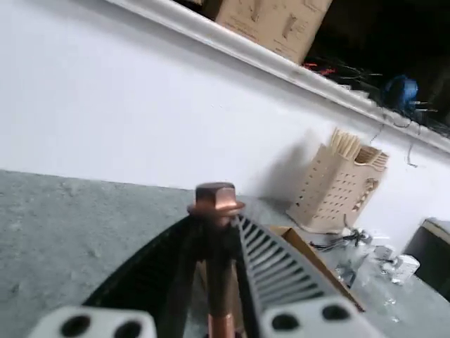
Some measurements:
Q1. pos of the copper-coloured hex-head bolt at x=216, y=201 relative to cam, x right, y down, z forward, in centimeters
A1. (-0.3, 1.2, 12.0)

